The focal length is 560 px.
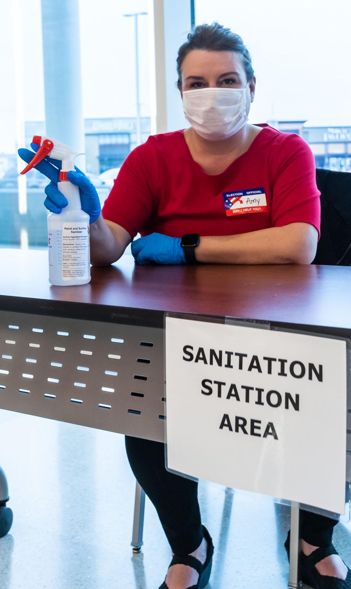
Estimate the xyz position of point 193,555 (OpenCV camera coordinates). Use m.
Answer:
(0.04, 0.55, 1.18)

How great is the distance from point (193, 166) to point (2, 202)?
2585 millimetres

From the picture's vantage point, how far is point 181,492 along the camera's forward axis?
3.61 ft

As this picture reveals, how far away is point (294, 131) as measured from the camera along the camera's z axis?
91.0 inches

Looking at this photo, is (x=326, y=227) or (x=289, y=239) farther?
(x=326, y=227)

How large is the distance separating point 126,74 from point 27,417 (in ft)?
5.50

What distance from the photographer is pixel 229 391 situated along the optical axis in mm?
604

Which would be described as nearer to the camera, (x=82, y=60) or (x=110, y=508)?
(x=110, y=508)

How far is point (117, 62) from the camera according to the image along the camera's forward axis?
2779 millimetres

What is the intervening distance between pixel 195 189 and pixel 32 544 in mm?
994

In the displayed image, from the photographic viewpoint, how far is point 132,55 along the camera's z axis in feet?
8.85

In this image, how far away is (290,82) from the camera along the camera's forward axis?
223 cm

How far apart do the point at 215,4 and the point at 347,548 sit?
2.23 m

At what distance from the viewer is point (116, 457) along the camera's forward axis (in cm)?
195

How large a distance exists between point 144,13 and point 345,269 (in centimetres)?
216

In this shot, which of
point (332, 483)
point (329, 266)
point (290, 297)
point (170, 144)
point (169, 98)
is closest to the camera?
point (332, 483)

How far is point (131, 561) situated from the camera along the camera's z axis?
136 centimetres

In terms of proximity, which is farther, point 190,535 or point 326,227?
point 326,227

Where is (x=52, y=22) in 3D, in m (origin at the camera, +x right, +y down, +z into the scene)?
(-0.68, -1.50, 3.10)

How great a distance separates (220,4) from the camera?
247 cm

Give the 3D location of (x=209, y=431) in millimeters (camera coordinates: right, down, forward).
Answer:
(38, 153, 626)

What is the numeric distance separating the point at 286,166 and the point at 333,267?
0.39 metres

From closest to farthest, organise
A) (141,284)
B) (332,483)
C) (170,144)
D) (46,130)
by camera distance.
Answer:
1. (332,483)
2. (141,284)
3. (170,144)
4. (46,130)
